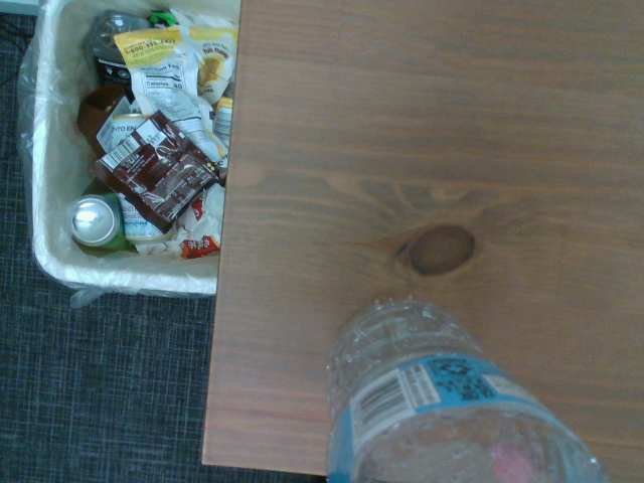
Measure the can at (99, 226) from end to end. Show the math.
True size ≈ 5.6 cm
Opposite edges: (97, 196), (101, 248)
Size in the image = sqrt((101 - 97)^2 + (248 - 196)^2) = 52 px
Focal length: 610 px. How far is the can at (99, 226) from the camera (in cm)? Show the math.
Distance = focal length * true size / size in the image = 610 * 5.6 / 52 = 65.7 cm
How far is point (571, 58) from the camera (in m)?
0.258
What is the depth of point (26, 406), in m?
1.007
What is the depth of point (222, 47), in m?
0.627
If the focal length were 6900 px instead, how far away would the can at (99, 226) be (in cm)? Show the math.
Distance = focal length * true size / size in the image = 6900 * 5.6 / 52 = 743.1 cm
